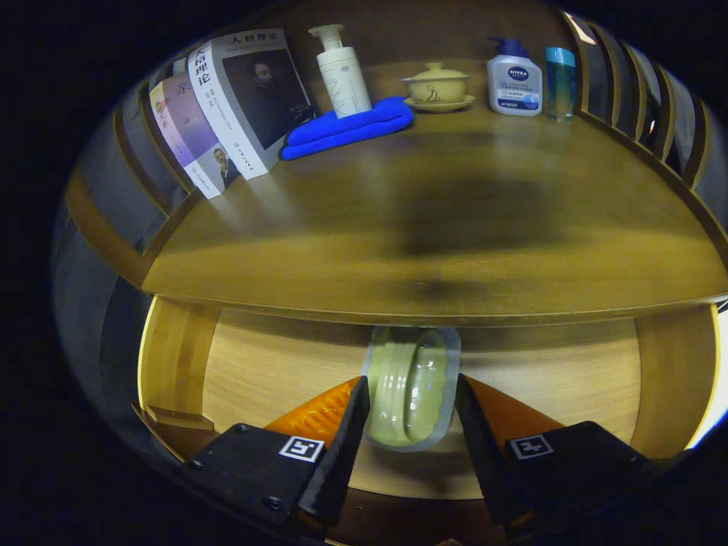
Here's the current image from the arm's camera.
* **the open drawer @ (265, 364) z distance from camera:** 23.7 cm
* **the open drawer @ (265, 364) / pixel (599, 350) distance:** 33.3 cm
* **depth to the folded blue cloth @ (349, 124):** 19.7 cm
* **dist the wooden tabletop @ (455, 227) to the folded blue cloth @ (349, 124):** 17.3 cm
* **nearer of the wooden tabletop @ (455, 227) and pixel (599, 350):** the wooden tabletop @ (455, 227)
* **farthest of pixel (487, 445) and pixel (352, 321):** pixel (352, 321)
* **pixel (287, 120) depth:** 23.6 cm
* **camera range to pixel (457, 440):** 13.6 cm
